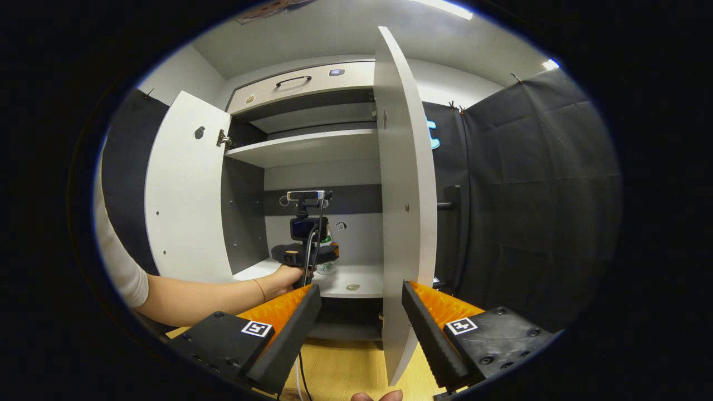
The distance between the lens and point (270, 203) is 69.4 centimetres.
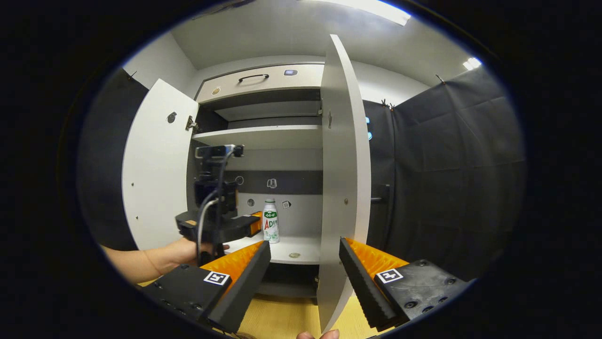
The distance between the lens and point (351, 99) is 14.1 centimetres.
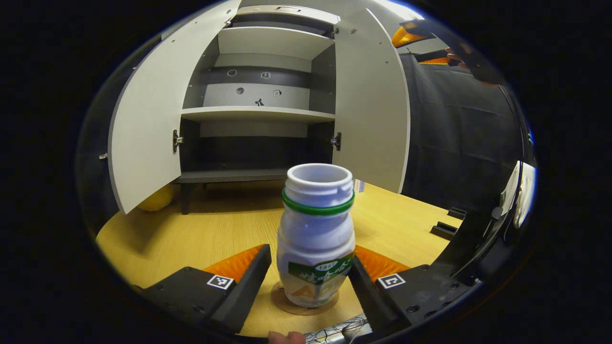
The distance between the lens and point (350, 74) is 35.8 centimetres.
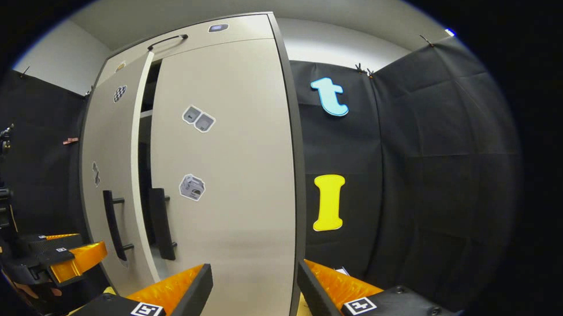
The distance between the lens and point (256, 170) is 26.7 centimetres.
